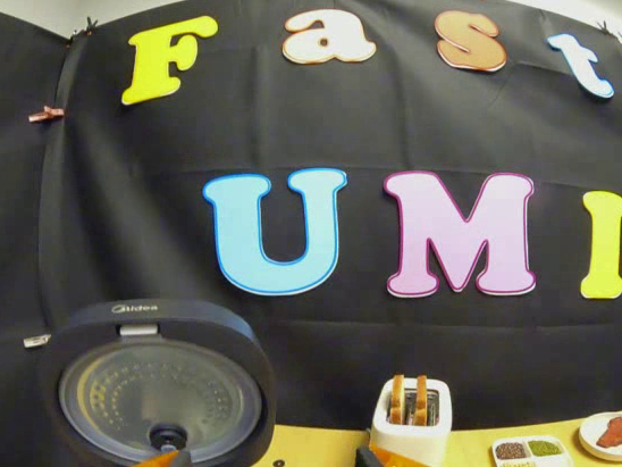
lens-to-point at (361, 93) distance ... 756 millimetres
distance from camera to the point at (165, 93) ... 846 millimetres
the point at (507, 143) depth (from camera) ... 668 millimetres
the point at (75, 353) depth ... 236 millimetres
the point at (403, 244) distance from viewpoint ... 689 millimetres
